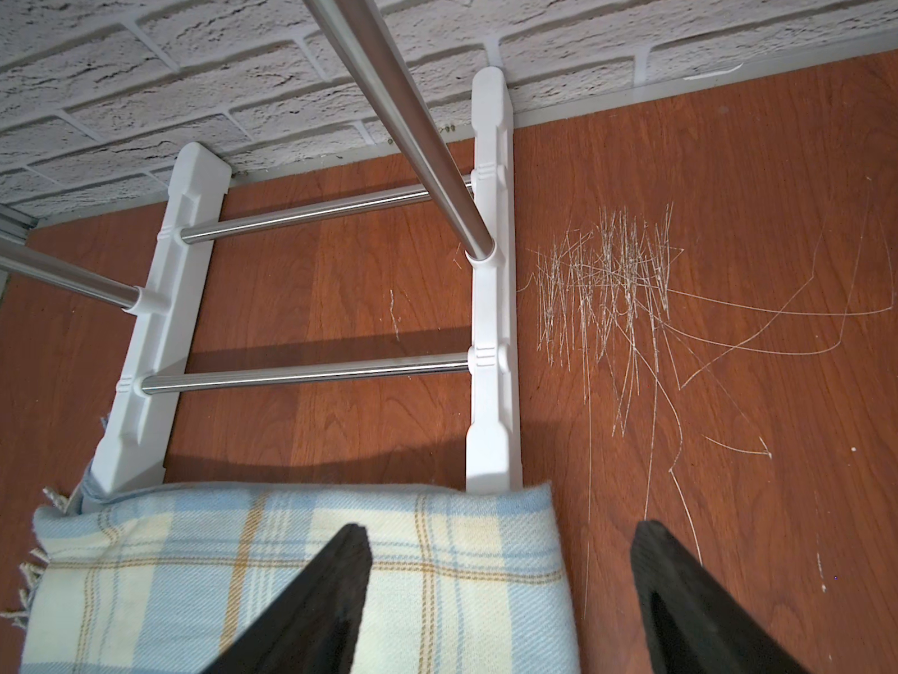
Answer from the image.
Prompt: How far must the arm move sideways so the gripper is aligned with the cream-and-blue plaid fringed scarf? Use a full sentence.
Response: The arm's lateral step to align the jaws with the cream-and-blue plaid fringed scarf is 0.293 m left.

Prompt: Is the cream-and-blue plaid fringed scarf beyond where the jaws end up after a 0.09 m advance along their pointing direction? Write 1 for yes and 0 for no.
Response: 1

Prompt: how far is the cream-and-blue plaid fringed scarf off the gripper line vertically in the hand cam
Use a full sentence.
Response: According to the wrist camera, the cream-and-blue plaid fringed scarf sits relative to the claw's center line at 0.232 m down.

